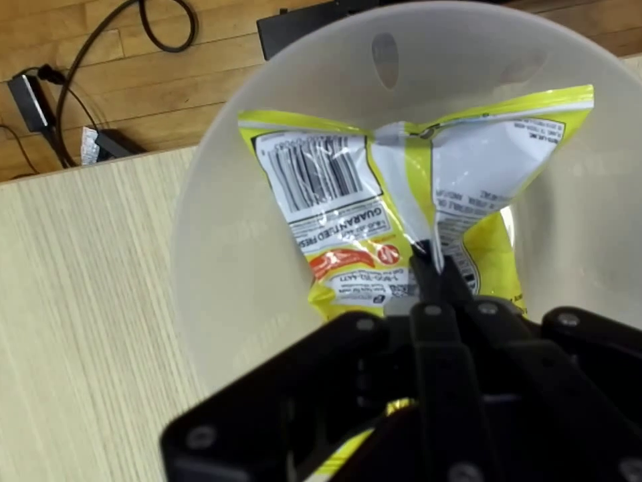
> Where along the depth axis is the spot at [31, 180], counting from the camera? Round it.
It's 29 cm away.
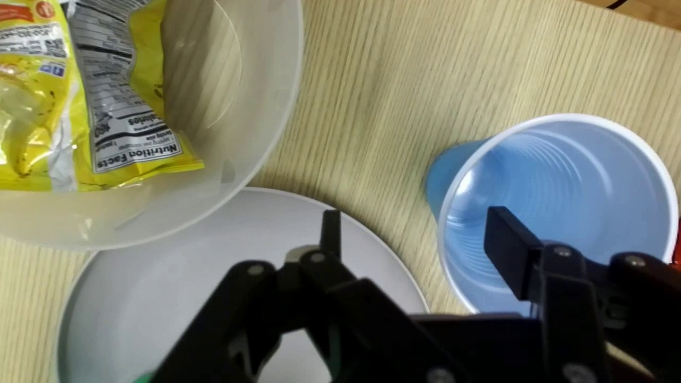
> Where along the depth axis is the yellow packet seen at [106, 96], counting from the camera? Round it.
It's 21 cm away.
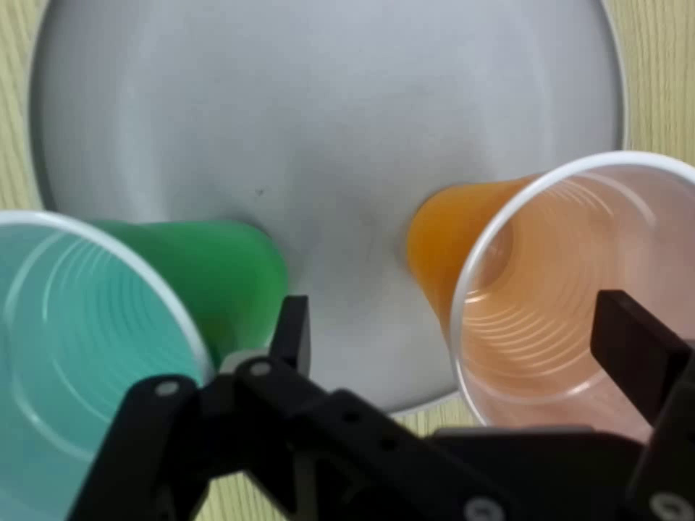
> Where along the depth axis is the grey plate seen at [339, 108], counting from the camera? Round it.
It's 25 cm away.
